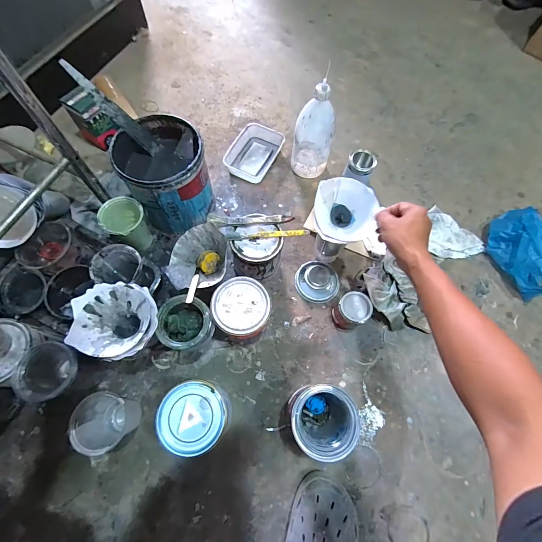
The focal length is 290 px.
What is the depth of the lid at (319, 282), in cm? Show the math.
Opposite edges: (294, 282), (339, 282)
Physical size ≈ 10.8 cm
Size in pixels = 339 − 294 = 45 px
Depth = focal length × physical size ÷ size in pixels = 290 × 10.8 ÷ 45 = 69.6 cm
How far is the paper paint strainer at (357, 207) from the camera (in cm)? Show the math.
Opposite edges: (346, 177), (346, 244)
Physical size ≈ 12.8 cm
Size in pixels = 244 − 177 = 67 px
Depth = focal length × physical size ÷ size in pixels = 290 × 12.8 ÷ 67 = 55.4 cm
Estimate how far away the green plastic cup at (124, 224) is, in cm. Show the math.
Opposite edges: (99, 208), (153, 239)
Physical size ≈ 14.0 cm
Size in pixels = √((153 − 99)² + (239 − 208)²) = 62 px
Depth = focal length × physical size ÷ size in pixels = 290 × 14.0 ÷ 62 = 65.5 cm
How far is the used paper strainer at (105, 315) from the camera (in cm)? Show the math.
Opposite edges: (72, 312), (157, 312)
Physical size ≈ 15.0 cm
Size in pixels = 157 − 72 = 85 px
Depth = focal length × physical size ÷ size in pixels = 290 × 15.0 ÷ 85 = 51.2 cm
